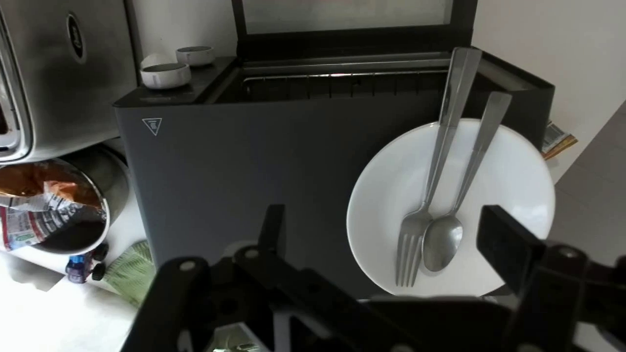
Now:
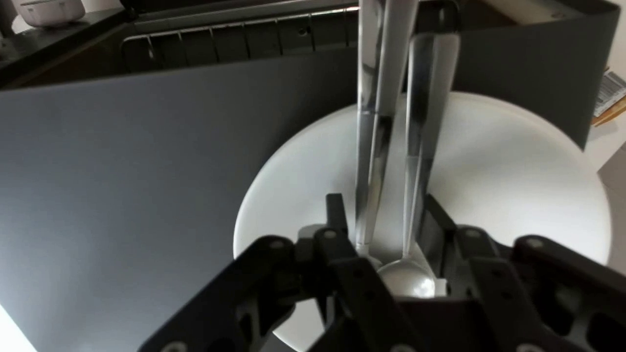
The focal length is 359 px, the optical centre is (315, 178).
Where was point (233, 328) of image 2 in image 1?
on the gripper
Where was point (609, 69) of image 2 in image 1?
[551, 122]
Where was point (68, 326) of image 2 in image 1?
hidden
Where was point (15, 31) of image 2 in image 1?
[142, 65]
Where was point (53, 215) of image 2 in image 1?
[223, 183]
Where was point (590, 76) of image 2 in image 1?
[541, 118]
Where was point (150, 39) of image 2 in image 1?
[263, 80]
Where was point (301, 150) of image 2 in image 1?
[400, 146]
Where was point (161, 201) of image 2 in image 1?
[299, 176]
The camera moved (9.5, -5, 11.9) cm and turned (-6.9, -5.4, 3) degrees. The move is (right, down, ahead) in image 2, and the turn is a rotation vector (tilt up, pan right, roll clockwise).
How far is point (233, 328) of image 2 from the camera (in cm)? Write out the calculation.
In image 1: it moves with the camera, so can't triangulate
Estimated depth ~ 8.6 cm
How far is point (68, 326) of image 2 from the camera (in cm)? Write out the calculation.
In image 1: hidden, so can't triangulate
Estimated depth ~ 24.9 cm
